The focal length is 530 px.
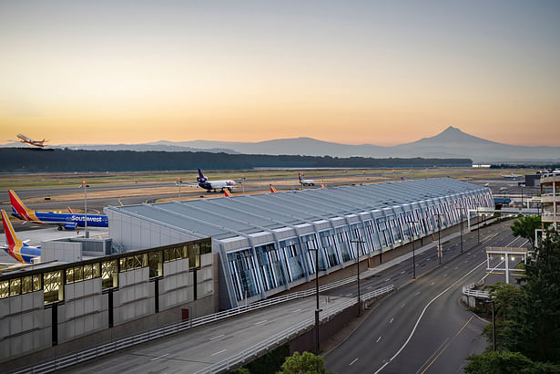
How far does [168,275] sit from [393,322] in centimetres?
2165

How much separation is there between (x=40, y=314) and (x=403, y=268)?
55.2 metres

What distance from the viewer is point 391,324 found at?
50250 mm

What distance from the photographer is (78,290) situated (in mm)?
37250

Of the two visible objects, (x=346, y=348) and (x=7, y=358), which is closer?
(x=7, y=358)

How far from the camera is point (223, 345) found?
3884 cm

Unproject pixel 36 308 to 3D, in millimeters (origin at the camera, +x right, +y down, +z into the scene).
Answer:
(-15537, 7769, 34125)

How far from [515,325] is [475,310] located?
21.2 metres

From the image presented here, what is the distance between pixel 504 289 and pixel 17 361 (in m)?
40.9

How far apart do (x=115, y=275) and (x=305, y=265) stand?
2682cm

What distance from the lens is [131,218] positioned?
5444 cm

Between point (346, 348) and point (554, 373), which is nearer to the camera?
point (554, 373)

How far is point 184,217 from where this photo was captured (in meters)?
60.2

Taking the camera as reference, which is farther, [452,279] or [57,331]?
[452,279]

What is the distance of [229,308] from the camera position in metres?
50.6

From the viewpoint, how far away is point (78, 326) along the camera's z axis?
121ft

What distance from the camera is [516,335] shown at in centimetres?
3481

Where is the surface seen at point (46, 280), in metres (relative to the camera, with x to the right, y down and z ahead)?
(-15.31, 6.13, 35.06)

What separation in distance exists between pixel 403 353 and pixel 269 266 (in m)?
18.8

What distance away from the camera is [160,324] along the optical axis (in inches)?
1734

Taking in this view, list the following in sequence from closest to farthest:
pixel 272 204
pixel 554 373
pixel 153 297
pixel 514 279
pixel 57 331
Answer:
pixel 554 373 < pixel 57 331 < pixel 153 297 < pixel 514 279 < pixel 272 204

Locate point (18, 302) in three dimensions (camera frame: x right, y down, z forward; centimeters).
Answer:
(-1614, 711, 3297)

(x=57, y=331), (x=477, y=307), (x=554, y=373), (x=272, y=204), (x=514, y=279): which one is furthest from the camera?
(x=272, y=204)
